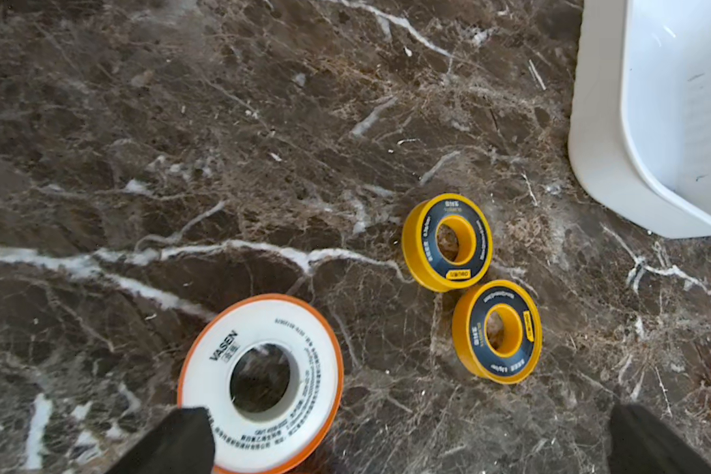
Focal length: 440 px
Question: To line up with the plain yellow plastic tape spool @ (448,210), does the gripper go right or left?
A. left
B. right
Answer: B

Question: Would a robot that picked up the white storage box @ (666,132) and carried it to the plain yellow plastic tape spool @ (448,210) need to move it farther from the camera or closer to the camera?
A. closer
B. farther
Answer: A

Question: Toward the white storage box @ (666,132), does the plain yellow plastic tape spool @ (448,210) need to move up or down in the image?
A. down
B. up
Answer: B

Question: What lateral direction in this image must the white storage box @ (666,132) travel to become aligned with the gripper?
A. left
B. right
Answer: A

